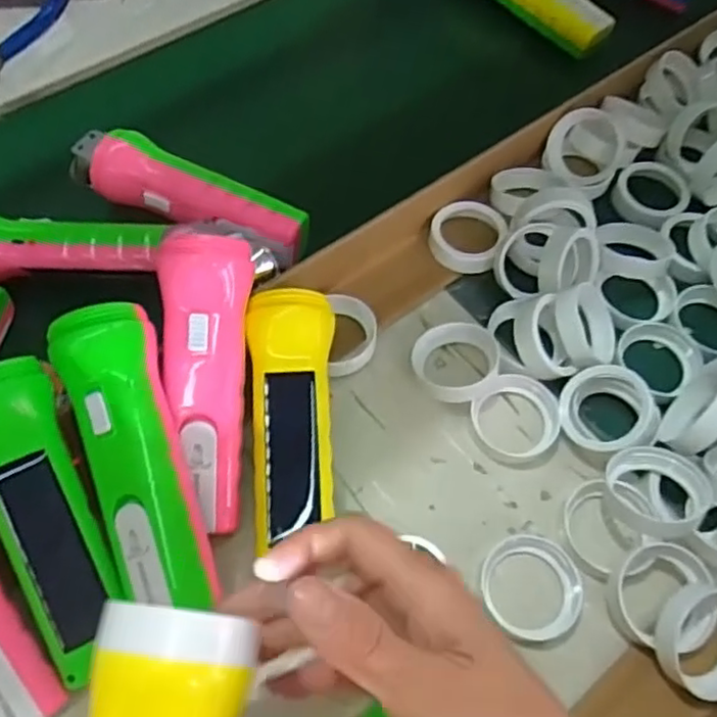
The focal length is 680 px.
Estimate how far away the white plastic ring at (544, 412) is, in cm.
40.9
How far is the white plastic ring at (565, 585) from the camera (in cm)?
36.8
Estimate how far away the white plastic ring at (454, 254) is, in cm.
47.2
